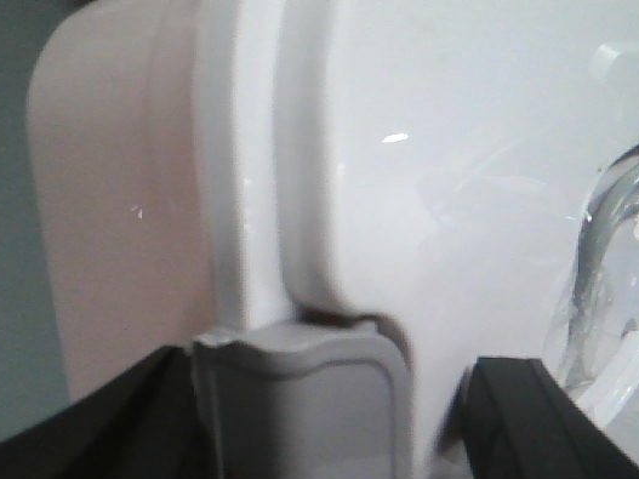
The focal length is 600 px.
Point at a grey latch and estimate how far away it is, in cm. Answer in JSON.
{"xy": [301, 425], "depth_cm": 8.4}
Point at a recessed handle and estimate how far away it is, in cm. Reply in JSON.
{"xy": [634, 243], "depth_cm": 19.7}
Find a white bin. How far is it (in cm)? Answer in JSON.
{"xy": [452, 182], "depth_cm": 10.7}
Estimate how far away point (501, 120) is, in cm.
11.3
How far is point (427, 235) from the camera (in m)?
0.10
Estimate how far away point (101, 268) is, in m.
0.12
